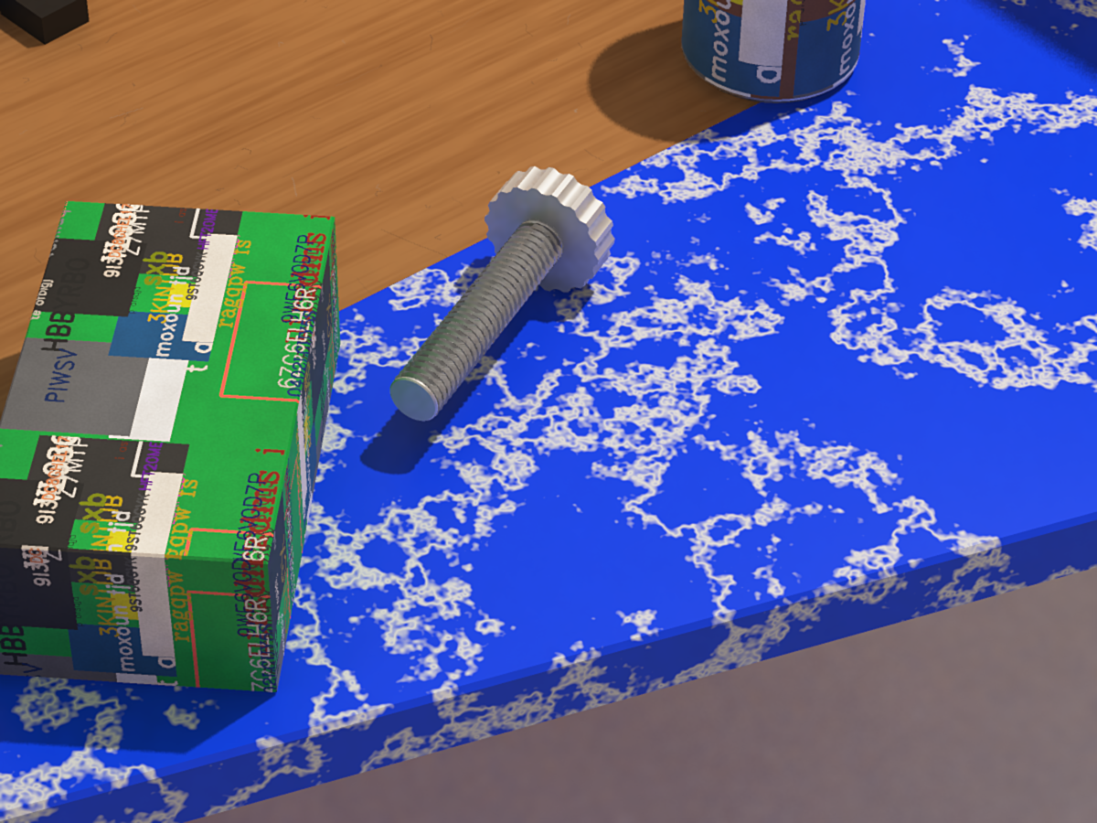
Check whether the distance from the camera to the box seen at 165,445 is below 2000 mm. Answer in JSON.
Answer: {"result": true}
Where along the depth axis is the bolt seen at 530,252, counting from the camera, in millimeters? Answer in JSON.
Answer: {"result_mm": 1103}
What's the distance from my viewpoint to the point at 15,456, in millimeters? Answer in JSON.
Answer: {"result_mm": 976}
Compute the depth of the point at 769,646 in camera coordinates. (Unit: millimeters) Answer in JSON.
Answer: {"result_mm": 1034}
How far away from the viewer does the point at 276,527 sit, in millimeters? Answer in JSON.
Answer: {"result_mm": 960}
